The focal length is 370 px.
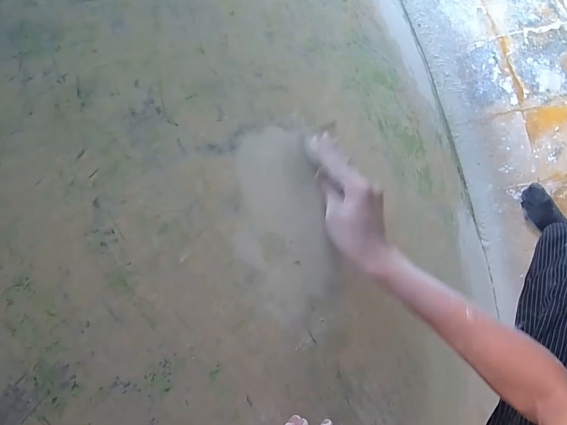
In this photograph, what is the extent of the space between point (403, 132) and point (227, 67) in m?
0.404

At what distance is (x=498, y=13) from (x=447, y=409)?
0.920 meters

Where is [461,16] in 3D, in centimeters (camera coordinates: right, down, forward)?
(41.5, -51.6, 76.2)

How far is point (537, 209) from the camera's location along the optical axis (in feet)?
2.679

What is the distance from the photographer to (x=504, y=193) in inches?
34.64

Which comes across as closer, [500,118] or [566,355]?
[566,355]

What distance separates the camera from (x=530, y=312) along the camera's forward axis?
672 millimetres

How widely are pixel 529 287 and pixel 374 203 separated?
0.614 meters

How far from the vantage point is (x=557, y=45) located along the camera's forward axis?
64.5cm

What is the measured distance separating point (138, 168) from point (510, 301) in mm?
1118

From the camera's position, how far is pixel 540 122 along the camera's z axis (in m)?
0.753

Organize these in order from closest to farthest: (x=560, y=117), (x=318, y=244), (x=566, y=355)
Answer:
(x=318, y=244) → (x=566, y=355) → (x=560, y=117)

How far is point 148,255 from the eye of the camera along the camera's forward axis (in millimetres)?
255

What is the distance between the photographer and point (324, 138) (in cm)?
43.6

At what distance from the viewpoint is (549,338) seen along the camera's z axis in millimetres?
559

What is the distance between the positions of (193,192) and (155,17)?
0.171 metres

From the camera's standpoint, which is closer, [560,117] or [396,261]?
[396,261]

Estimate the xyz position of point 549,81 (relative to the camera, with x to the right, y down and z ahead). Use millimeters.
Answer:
(627, -356, 697)

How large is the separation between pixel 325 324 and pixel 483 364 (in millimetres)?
174

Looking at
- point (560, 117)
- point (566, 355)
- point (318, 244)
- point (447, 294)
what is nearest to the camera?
point (447, 294)

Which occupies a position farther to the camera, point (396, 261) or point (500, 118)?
point (500, 118)

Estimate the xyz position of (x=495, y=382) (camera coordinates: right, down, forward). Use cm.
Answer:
(21.1, 17.0, 29.9)

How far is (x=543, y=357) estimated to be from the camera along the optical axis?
27.2cm
